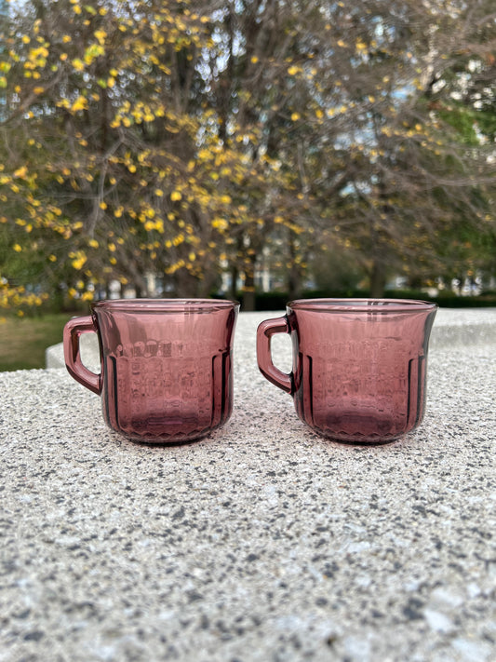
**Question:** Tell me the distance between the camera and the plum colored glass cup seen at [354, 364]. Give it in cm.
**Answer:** 34.6

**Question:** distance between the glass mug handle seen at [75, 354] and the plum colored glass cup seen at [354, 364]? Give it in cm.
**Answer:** 15.5

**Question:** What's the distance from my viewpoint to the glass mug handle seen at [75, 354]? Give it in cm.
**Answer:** 36.4

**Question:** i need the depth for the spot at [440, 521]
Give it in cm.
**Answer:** 28.3

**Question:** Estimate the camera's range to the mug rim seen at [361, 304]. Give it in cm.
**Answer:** 37.7

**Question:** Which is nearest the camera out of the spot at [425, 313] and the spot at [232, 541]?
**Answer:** spot at [232, 541]

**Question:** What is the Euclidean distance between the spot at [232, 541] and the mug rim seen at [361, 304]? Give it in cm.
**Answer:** 16.5

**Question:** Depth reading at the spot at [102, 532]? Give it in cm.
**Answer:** 27.6

